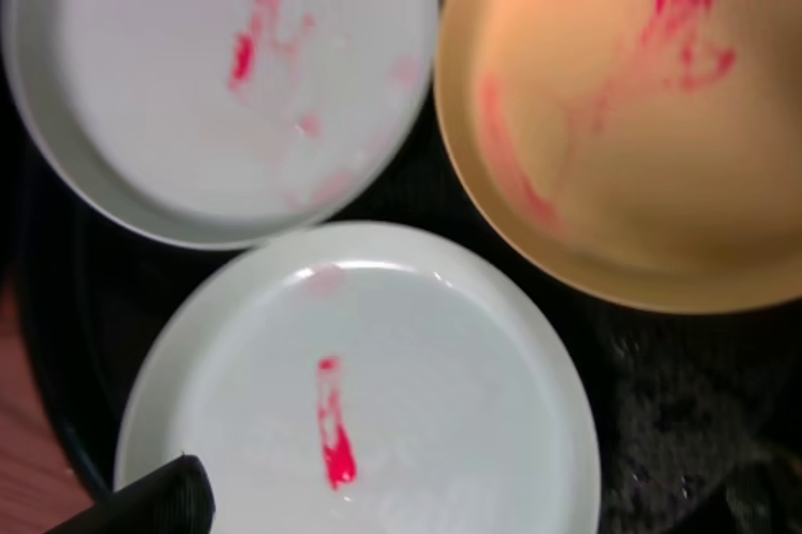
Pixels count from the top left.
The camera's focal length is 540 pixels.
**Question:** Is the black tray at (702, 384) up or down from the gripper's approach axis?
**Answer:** down

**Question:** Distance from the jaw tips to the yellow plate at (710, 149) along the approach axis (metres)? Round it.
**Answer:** 0.13

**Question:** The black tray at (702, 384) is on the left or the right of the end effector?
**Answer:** right

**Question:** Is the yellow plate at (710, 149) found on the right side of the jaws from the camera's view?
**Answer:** Yes

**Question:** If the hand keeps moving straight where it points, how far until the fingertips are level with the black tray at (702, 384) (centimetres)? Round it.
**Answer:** 10

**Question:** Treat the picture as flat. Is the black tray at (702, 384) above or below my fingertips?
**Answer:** Above

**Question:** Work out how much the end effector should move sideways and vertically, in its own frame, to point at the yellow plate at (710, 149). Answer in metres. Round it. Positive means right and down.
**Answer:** (0.09, -0.04)

